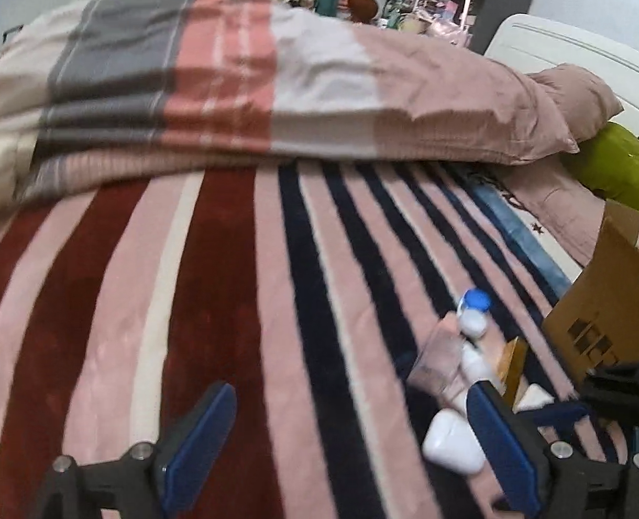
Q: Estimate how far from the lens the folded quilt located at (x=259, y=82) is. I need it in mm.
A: 426 mm.
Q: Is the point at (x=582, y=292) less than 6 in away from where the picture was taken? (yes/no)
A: no
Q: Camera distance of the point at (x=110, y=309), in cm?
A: 23.3 cm.
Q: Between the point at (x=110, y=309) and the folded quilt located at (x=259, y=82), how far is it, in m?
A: It's about 0.370 m.
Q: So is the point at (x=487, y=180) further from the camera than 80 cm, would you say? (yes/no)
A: no
